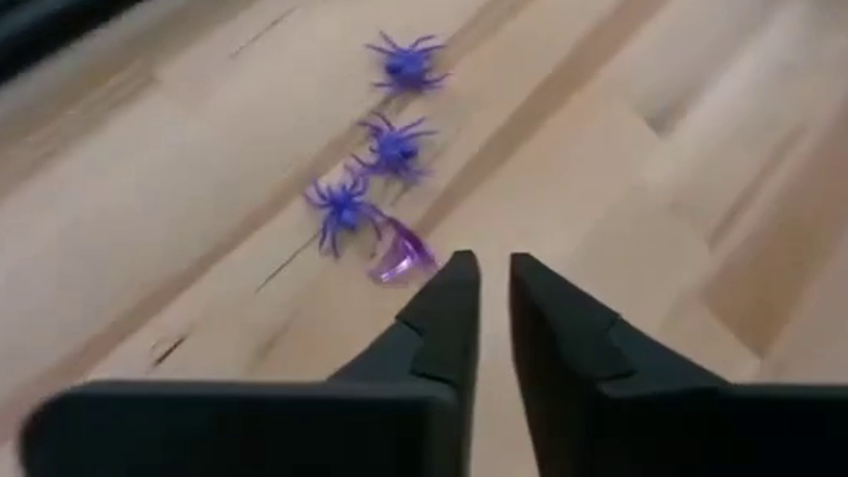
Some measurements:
- how do i move the hand so it points straight at the small purple plastic spider at (x=406, y=61), left/right and up/down
(Unit: cm) Leave out the unit. Count right and up as positive.
= (-2.9, 3.1)
- In order to align with the purple decoration at (x=409, y=256), should the arm translate left or right?
= left
- Along the viewing direction, how far away is the purple decoration at (x=409, y=256) in cm? Leave out the unit.
= 19.6
- Please estimate how far the small purple plastic spider at (x=406, y=61) lies ahead of the gripper tips along its pointing axis. (Unit: cm) Leave out the unit.
= 12.2
